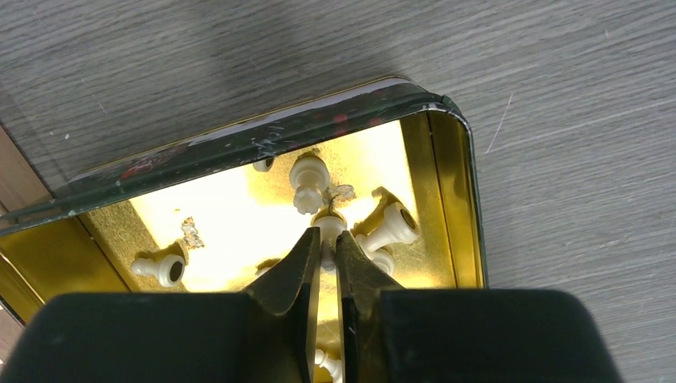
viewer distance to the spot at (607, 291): 0.196 metres.
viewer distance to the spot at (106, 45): 0.135 metres.
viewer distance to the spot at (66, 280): 0.148 metres.
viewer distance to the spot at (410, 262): 0.179 metres.
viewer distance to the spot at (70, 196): 0.115 metres.
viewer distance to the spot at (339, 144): 0.151 metres.
